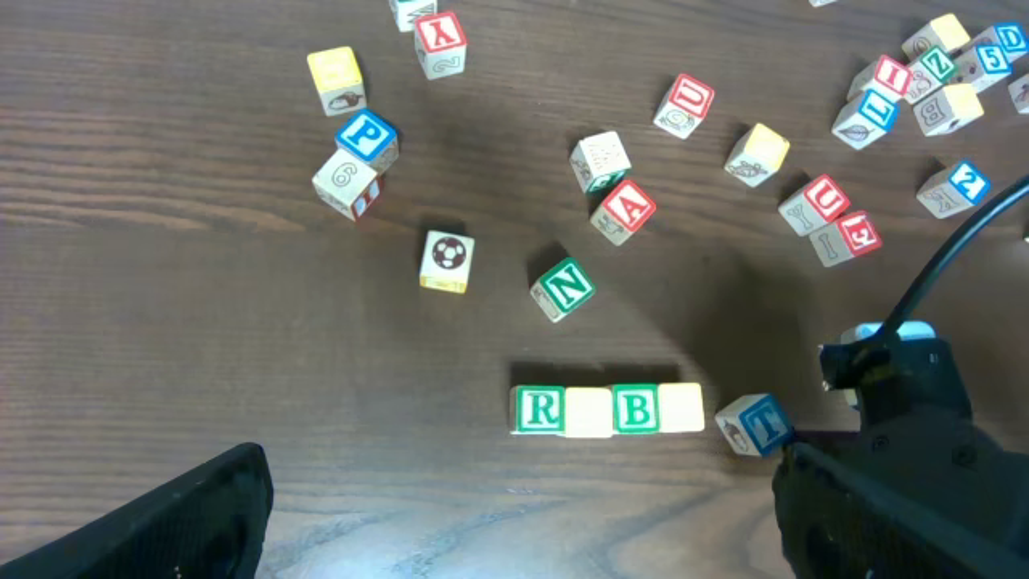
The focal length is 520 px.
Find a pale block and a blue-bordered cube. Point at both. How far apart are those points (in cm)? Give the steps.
Pale block: at (441, 42), depth ≈ 36.6 cm
Blue-bordered cube: at (365, 137), depth ≈ 34.0 cm
Gap in the image plane ≈ 8.7 cm
Depth gap = 36.6 - 34.0 = 2.6 cm
Distance = √(gap in the image plane² + depth gap²) = √(8.7² + 2.6²) = 9.1 cm
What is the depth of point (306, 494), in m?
0.311
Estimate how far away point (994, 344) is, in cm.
41.6
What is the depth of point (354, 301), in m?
0.343
